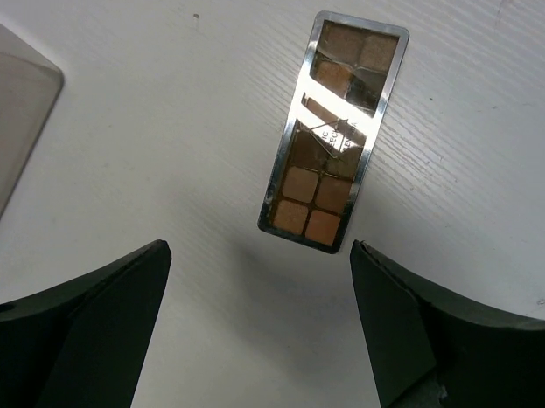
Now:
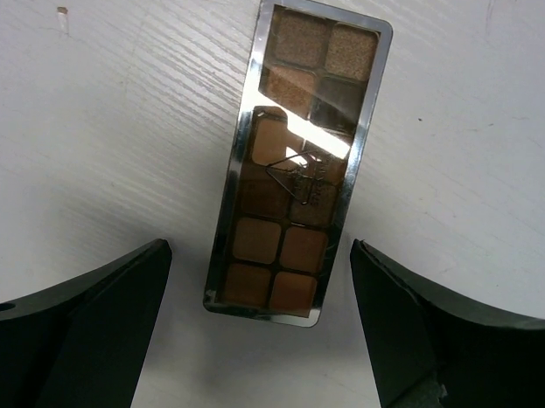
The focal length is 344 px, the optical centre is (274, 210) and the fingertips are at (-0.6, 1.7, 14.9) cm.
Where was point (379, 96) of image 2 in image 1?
[398, 80]
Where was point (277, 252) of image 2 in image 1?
[314, 194]
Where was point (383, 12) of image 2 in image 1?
[408, 18]
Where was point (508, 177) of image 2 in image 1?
[509, 154]
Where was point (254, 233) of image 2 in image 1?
[299, 179]
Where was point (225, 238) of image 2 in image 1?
[278, 180]
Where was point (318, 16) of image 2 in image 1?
[355, 26]
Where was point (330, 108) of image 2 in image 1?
[358, 90]
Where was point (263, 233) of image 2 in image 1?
[306, 180]
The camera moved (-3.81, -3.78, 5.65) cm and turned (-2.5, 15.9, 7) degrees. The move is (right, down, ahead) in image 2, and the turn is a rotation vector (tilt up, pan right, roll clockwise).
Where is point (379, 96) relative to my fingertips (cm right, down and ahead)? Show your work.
In image 1: (398, 80)
Lens distortion: small
With the camera's turn undone = (398, 80) rotated by (2.5, -15.9, -7) degrees = (282, 62)
Disparity in x = 282 - 379 = -97 px
Pixels from centre = 282 - 274 = 8 px
Depth = (focal length × move right - pixels from centre × move ahead) / disparity = (344 × (-3.81) - 8 × 5.65) / (-97) = (-1310.64 - 45.2) / (-97) = -1355.84 / (-97) = 14.0 cm
Right of the camera = (x - centre x) × depth / focal length = (379 - 274) × 14.0 / 344 = 4.3 cm
Down from the camera = (y - centre y) × depth / focal length = (96 - 210) × 14.0 / 344 = -4.6 cm
From the fingertips = (right, down, depth) - fingertips = (4.3, -4.6, 14.0) - (-0.6, 1.7, 14.9) = (4.9, -6.3, -0.9) cm
Would closing now pinch that exact spot? no
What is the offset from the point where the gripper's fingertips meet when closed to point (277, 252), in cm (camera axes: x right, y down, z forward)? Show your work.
In image 1: (314, 194)
Lens distortion: small
With the camera's turn undone = (314, 194) rotated by (2.5, -15.9, -7) degrees = (215, 180)
Disparity in y = 180 - 252 = -72 px
Pixels from centre = 180 - 210 = -30 px
Depth = (focal length × move down - pixels from centre × move ahead) / disparity = (344 × (-3.78) - (-30) × 5.65) / (-72) = (-1300.32 - (-169.5)) / (-72) = -1130.82 / (-72) = 15.7 cm
Right of the camera = (x - centre x) × depth / focal length = (277 - 274) × 15.7 / 344 = 0.1 cm
Down from the camera = (y - centre y) × depth / focal length = (252 - 210) × 15.7 / 344 = 1.9 cm
From the fingertips = (right, down, depth) - fingertips = (0.1, 1.9, 15.7) - (-0.6, 1.7, 14.9) = (0.7, 0.2, 0.8) cm
Would closing now pinch that exact spot? yes
